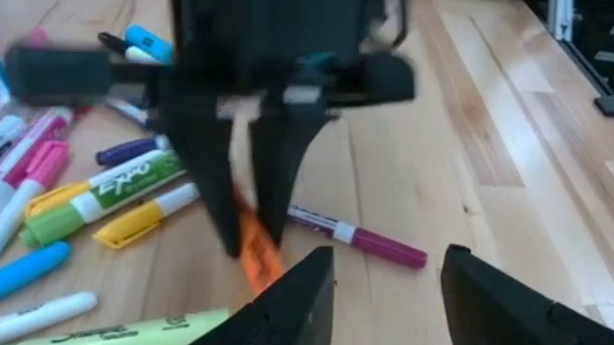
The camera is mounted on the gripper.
The spot at pixel x=607, y=124 or the spot at pixel x=494, y=14, which one's closer? Tell me briefly. Should be the spot at pixel x=607, y=124.
please estimate depth for the spot at pixel x=415, y=287
Answer in a sentence. The spot at pixel x=415, y=287 sits about 9.9 inches away.
Estimate the camera's range to the spot at pixel x=351, y=333. Tell me briefly. About 9.0 inches from the camera.
Would the spot at pixel x=283, y=104 be farther from the viewpoint than the spot at pixel x=303, y=15? Yes or no? Yes.
Compute the depth of the spot at pixel x=225, y=237 in camera coordinates. Tell me briefly. About 8.6 inches from the camera.
